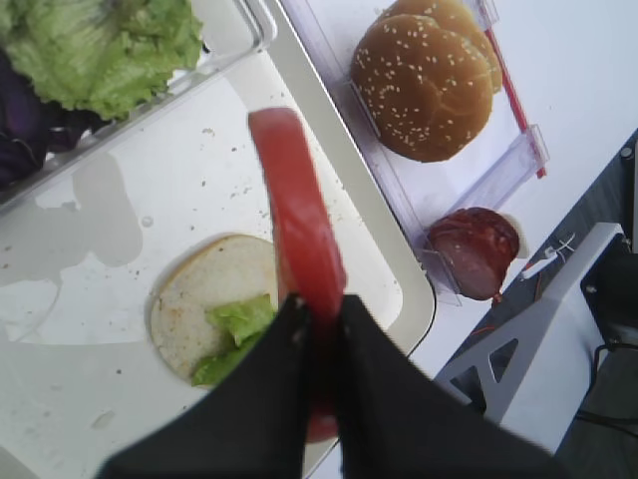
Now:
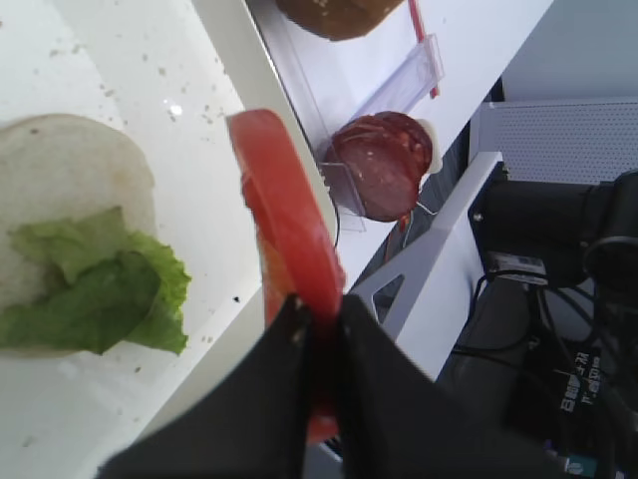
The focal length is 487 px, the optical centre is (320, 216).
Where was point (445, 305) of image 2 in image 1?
[562, 371]
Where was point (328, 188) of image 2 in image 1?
[425, 271]
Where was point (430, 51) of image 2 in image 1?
[533, 139]
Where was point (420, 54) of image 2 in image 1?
[522, 143]
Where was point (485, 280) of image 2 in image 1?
[606, 349]
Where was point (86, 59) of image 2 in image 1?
[251, 195]
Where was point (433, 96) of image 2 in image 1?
[540, 176]
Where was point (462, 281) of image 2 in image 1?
[578, 349]
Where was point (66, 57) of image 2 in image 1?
[240, 196]
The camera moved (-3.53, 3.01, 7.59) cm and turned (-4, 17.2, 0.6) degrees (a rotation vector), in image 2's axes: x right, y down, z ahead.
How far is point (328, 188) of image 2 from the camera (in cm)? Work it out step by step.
In image 1: (425, 271)
Lens distortion: small
Corrected for the turn = (425, 271) rotated by (4, -17.2, -0.6) degrees = (277, 236)
Disparity in x = 277 - 328 = -51 px
Pixels from centre = 277 - 320 = -43 px
Depth = (focal length * move right - pixels from centre * move ahead) / disparity = (487 * (-3.53) - (-43) * 7.59) / (-51) = (-1719.11 - (-326.37)) / (-51) = -1392.74 / (-51) = 27.3 cm
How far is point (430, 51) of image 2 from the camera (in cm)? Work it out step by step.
In image 1: (533, 139)
Lens distortion: small
Corrected for the turn = (533, 139) rotated by (4, -17.2, -0.6) degrees = (375, 110)
Disparity in y = 110 - 51 = 59 px
Pixels from centre = 110 - 216 = -106 px
Depth = (focal length * move down - pixels from centre * move ahead) / disparity = (487 * 3.01 - (-106) * 7.59) / 59 = (1465.87 - (-804.54)) / 59 = 2270.41 / 59 = 38.5 cm
